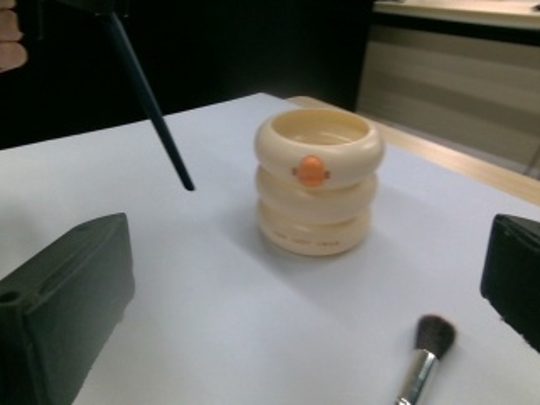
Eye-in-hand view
Input: Set the gripper width for the cup: how wide is it, in inches?
Output: Around 3.8 inches.
Input: How far off is the small makeup brush from whoever took this picture, in inches?
Output: Around 8.5 inches.
